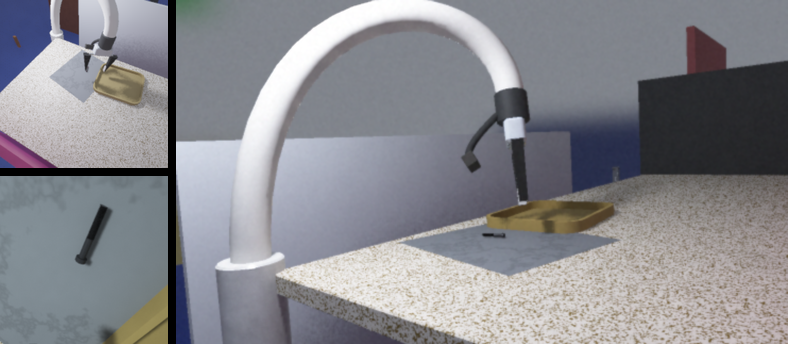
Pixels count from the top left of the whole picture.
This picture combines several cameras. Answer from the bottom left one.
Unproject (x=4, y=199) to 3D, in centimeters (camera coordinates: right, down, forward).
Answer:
(-6.1, -4.4, 13.2)

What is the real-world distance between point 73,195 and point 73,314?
0.10 m

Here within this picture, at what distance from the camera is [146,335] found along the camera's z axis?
0.15m

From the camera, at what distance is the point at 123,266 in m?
0.13

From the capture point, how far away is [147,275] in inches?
5.13

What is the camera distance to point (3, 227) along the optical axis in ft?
0.46

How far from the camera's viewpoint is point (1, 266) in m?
0.15

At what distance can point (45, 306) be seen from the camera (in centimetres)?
16.1

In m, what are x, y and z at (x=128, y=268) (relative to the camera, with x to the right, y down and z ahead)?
(0.035, 0.008, 0.131)

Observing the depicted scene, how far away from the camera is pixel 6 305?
171mm

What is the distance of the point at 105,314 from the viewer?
0.15 meters
